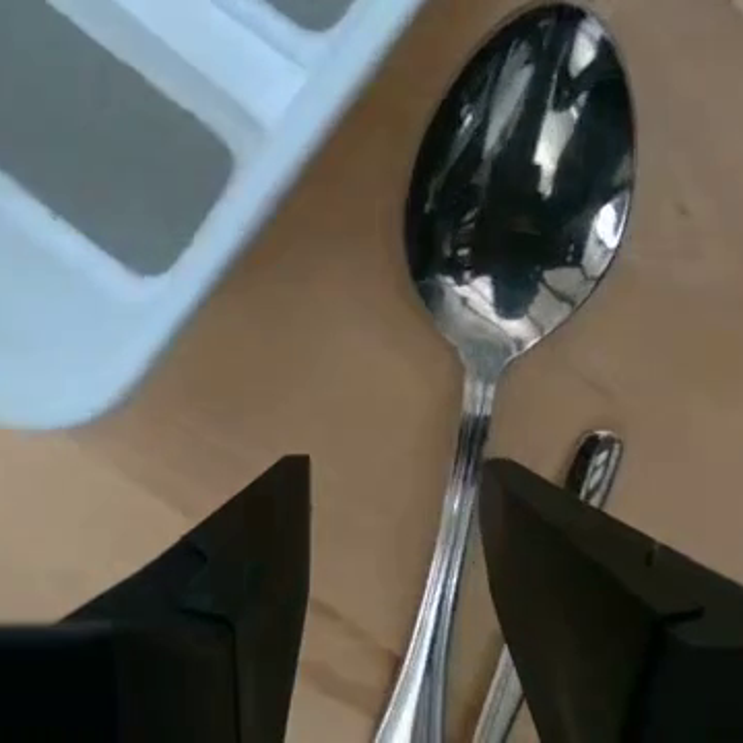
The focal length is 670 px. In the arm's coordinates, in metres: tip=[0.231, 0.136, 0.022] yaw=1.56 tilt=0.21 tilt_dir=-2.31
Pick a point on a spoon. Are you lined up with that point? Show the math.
Spoon: at (521, 176)
Where the gripper would land: (415, 429)
Offset right in the image ~ 0.018 m
Offset up in the image ~ 0.049 m
Image right, in the arm's axes = (cos(yaw), sin(yaw)) = (cos(1.56), sin(1.56)) = (0.011, 1.000)
Image up, in the arm's axes = (-sin(yaw), cos(yaw)) = (-1.000, 0.011)
Move = offset right * image right + offset up * image up = 0.018 * (0.011, 1.000) + 0.049 * (-1.000, 0.011) = (-0.049, 0.019) m
Goal = tip + move = (0.231, 0.136) + (-0.049, 0.019) = (0.182, 0.155) m
Length of the move = sqrt((-0.049)**2 + 0.019**2) = 0.053 m
Lined up (within 0.02 m)? 0.053 >= 0.02, so no
